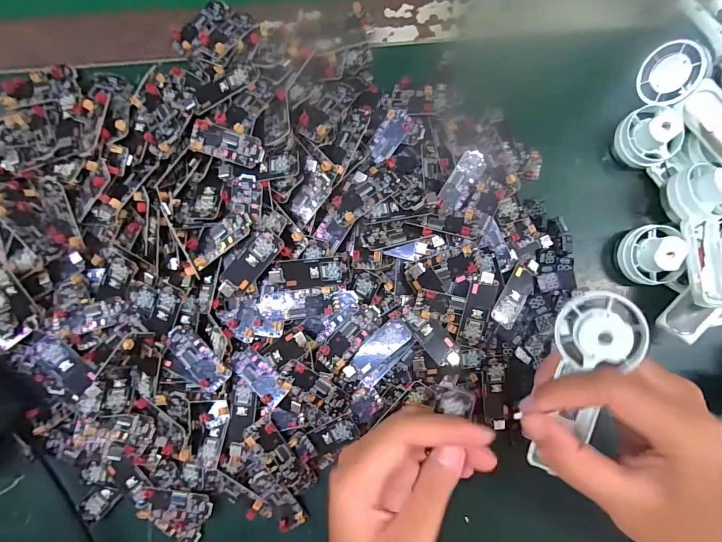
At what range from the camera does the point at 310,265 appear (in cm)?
26.0

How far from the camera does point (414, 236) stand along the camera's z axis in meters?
0.26

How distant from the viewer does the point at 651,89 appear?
10.08 inches

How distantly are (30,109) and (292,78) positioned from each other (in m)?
0.19

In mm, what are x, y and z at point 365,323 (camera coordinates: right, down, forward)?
(4, 37, 266)

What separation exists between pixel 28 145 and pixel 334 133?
0.699 feet

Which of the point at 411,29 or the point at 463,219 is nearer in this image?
the point at 463,219

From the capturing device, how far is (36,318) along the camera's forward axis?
301 mm

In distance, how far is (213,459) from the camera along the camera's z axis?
263 millimetres

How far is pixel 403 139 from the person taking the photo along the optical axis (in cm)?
28.4

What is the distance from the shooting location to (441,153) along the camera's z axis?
0.28 m

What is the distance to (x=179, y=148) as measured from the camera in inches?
11.09

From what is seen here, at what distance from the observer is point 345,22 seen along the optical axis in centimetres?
30.2

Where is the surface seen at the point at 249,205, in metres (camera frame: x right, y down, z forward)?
(-0.069, -0.041, 0.258)

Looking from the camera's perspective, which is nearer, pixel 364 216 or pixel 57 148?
pixel 364 216

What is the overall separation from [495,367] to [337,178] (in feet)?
0.55

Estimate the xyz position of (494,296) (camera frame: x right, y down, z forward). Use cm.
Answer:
(9.1, 1.8, 25.6)

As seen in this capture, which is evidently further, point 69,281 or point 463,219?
point 69,281

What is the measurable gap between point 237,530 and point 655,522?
258 mm

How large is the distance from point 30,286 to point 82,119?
0.398ft

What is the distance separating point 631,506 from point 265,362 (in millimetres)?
219
